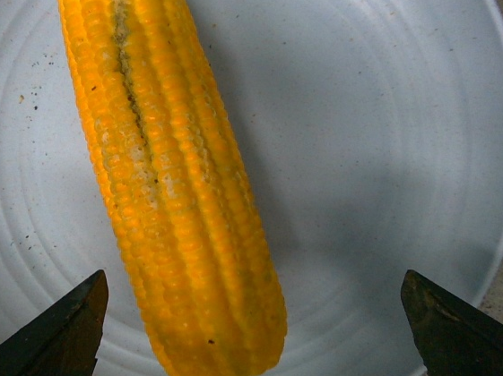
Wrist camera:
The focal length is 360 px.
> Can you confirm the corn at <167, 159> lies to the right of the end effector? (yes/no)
no
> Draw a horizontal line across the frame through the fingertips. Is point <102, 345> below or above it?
Point <102, 345> appears below the fingertips in the frame.
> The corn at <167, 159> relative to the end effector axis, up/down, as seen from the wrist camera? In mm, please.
Offset is 30 mm up.
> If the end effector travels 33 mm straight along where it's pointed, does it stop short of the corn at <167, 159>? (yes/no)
no
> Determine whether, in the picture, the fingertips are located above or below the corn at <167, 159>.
The fingertips appear below the corn at <167, 159> in the picture.
